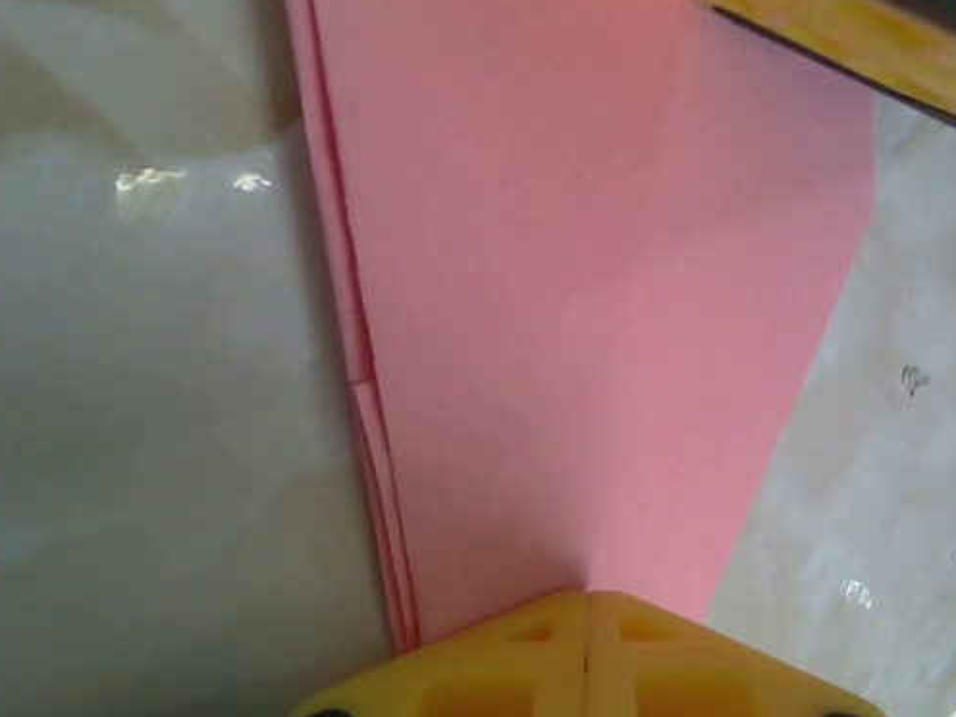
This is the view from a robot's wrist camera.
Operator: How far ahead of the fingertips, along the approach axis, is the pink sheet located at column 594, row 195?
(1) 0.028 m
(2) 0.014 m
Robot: (2)
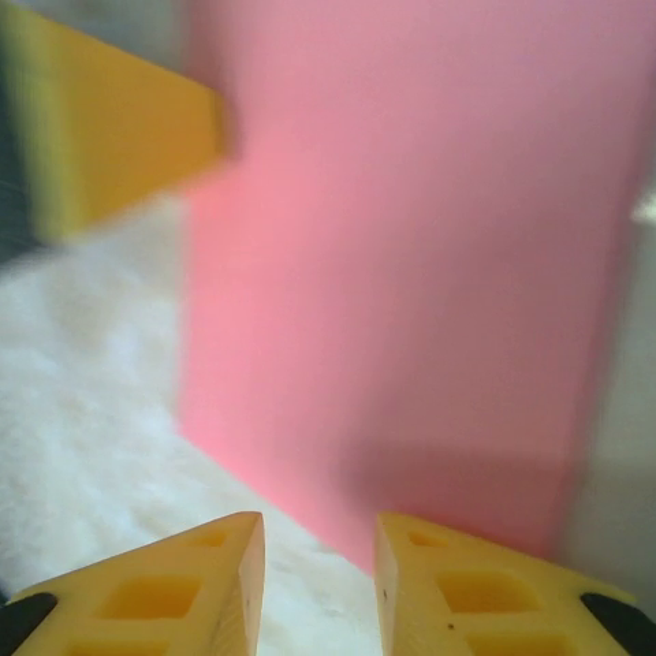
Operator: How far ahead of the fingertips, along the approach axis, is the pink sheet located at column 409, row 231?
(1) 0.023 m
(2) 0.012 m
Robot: (2)
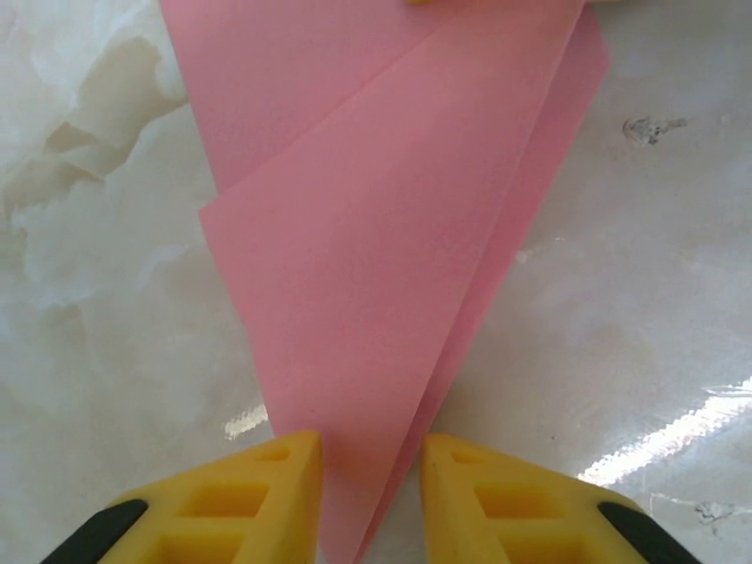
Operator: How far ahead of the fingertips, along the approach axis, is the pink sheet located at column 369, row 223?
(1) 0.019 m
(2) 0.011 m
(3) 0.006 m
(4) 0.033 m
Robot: (4)
